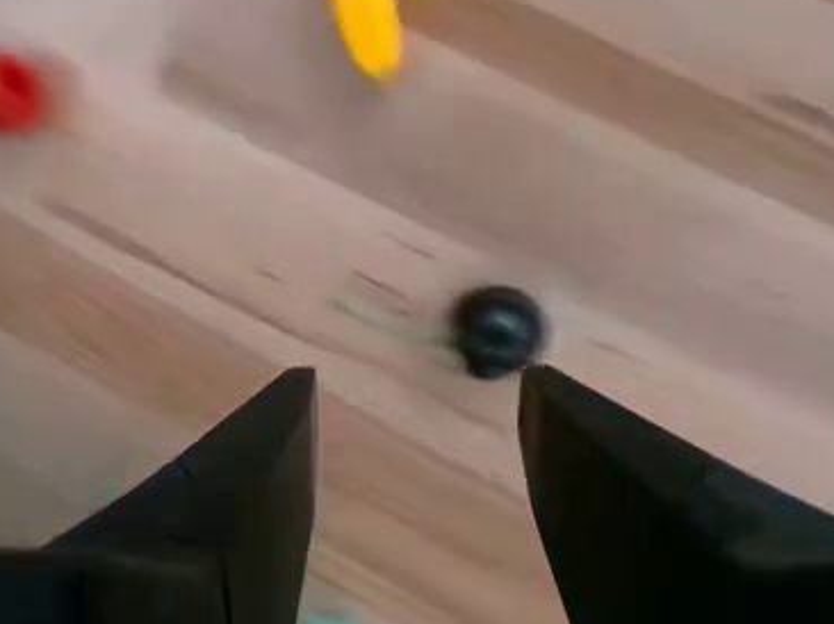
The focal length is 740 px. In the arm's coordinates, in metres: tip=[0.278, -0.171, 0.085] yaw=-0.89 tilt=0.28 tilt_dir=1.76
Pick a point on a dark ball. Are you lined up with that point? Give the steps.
Dark ball: at (497, 324)
Spot straight below the gripper: (483, 264)
Error right in the image ≈ 0.005 m
Error up in the image ≈ -0.012 m
Image right, in the arm's axes = (cos(yaw), sin(yaw)) = (cos(-0.89), sin(-0.89)) = (0.629, -0.777)
Image up, in the arm's axes = (-sin(yaw), cos(yaw)) = (0.777, 0.629)
Move = error right × image right + error up × image up = 0.005 × (0.629, -0.777) + (-0.012) × (0.777, 0.629) = (-0.006, -0.011) m
Goal = tip + move = (0.278, -0.171) + (-0.006, -0.011) = (0.272, -0.182) m
Length of the move = √((-0.006)² + (-0.011)²) = 0.013 m
Lined up (within 0.02 m)? 0.013 < 0.02, so yes
